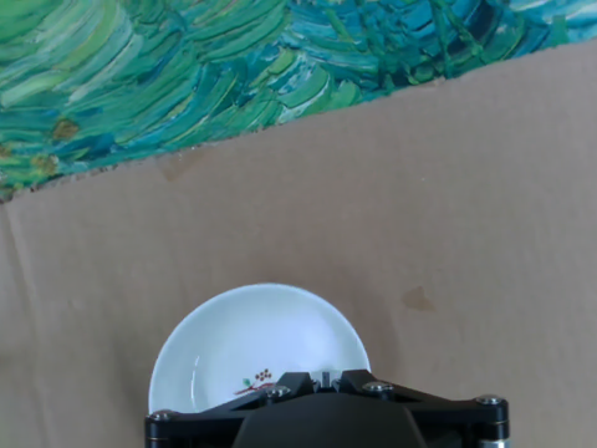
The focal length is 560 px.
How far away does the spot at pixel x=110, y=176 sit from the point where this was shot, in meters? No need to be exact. 0.30 m.
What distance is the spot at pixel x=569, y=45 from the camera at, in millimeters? 282 mm.
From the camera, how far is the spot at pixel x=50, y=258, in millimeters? 296 mm.
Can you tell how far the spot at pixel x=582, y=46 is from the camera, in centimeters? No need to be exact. 28 cm.
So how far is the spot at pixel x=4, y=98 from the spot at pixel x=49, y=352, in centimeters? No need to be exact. 13 cm.
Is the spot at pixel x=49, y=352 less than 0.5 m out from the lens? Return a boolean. True
